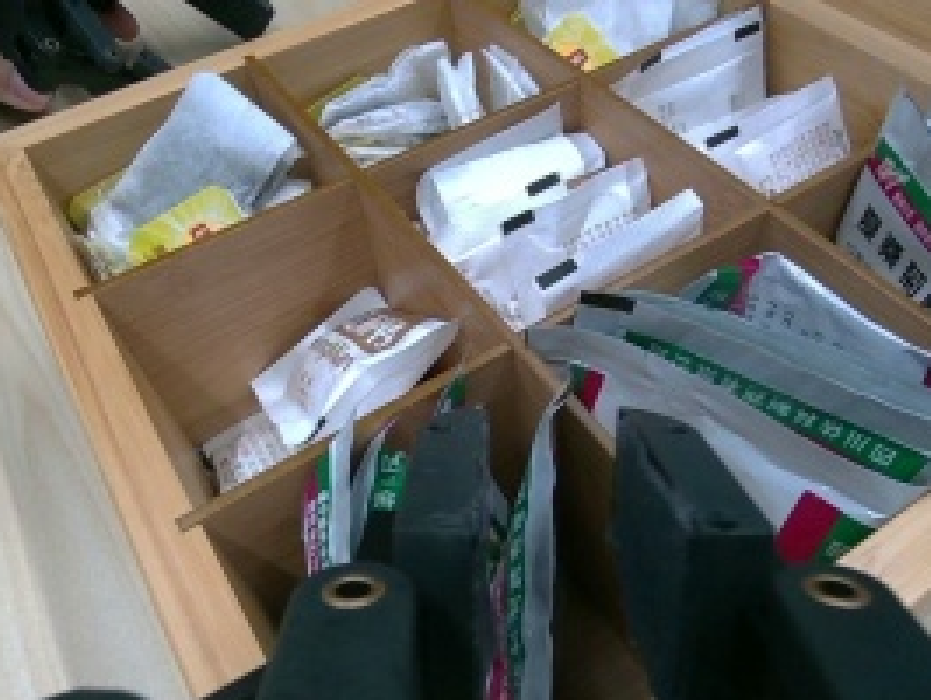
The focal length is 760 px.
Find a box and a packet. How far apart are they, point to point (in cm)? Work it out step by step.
Box: pixel (162, 337), depth ≈ 18.7 cm
Packet: pixel (369, 351), depth ≈ 17.3 cm
Difference across the image ≈ 5.3 cm
Depth difference = 18.7 − 17.3 = 1.4 cm
Distance = √(difference across the image² + depth difference²) = √(5.3² + 1.4²) = 5.5 cm
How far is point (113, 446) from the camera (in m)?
0.143
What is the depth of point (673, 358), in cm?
14.7
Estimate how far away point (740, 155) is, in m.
0.204
